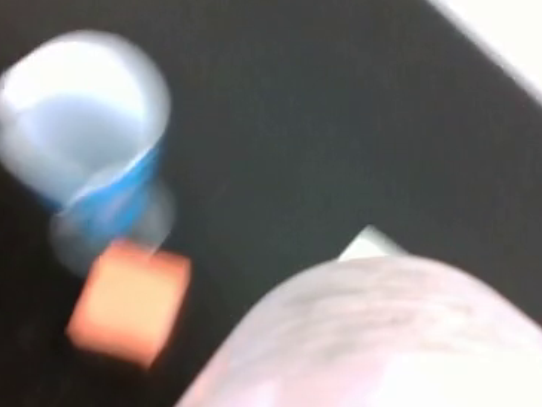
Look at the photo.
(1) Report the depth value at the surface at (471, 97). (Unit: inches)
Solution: About 18.6 in
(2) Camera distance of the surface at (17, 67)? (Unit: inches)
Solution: About 17.9 in
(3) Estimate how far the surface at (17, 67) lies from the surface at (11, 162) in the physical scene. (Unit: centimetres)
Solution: About 5.1 cm
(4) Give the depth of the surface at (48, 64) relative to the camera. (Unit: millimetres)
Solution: About 350 mm
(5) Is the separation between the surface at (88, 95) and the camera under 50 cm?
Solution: Yes
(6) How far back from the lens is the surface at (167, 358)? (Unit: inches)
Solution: About 16.3 in
